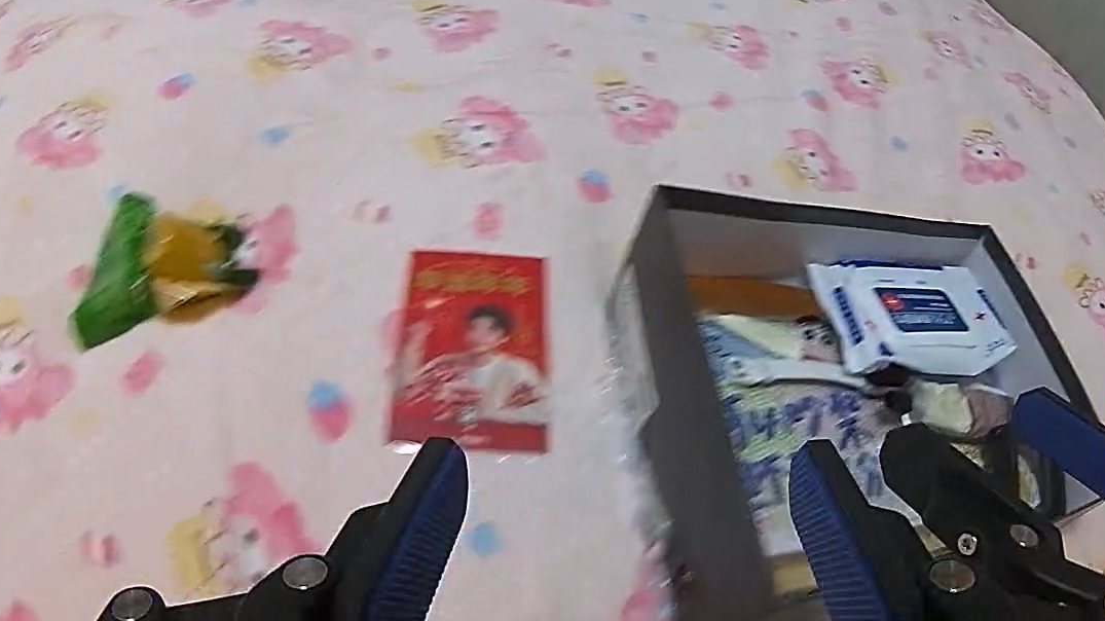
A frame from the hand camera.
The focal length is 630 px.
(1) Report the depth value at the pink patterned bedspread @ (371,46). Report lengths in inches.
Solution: about 19.5 in
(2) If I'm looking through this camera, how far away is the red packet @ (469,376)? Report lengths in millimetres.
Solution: about 346 mm
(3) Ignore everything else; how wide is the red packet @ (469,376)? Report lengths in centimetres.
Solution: about 8.7 cm
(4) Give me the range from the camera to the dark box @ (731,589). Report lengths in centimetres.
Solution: about 24.6 cm
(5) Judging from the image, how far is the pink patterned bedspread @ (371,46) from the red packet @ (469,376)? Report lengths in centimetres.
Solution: about 32.9 cm
